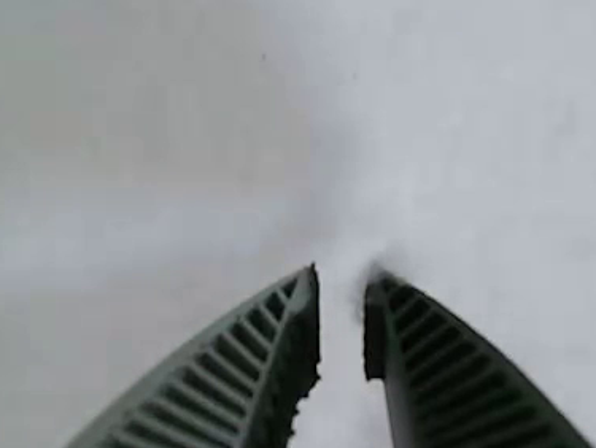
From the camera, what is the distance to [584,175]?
146mm

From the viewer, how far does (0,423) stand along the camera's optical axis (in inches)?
6.25

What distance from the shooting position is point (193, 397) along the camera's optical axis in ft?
0.318

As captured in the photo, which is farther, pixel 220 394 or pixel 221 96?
pixel 221 96

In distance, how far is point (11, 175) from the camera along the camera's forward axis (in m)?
0.150

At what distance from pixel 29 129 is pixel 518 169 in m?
0.100

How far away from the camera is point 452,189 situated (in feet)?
0.483

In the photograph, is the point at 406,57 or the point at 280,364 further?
the point at 406,57

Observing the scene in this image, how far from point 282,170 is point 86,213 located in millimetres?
40

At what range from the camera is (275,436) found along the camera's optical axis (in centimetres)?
10.0

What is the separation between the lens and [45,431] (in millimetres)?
159

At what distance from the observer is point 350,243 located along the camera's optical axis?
0.492 ft

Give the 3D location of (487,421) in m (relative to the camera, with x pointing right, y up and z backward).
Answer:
(0.025, -0.026, -0.094)

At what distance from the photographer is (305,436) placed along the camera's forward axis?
0.515 feet

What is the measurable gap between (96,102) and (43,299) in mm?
42

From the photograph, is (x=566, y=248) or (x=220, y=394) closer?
(x=220, y=394)

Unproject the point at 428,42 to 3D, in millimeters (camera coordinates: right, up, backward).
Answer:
(26, 37, -142)

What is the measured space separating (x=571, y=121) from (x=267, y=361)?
3.25 inches

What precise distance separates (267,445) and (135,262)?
0.219ft

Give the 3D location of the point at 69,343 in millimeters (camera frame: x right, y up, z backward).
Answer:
(-47, -24, -155)
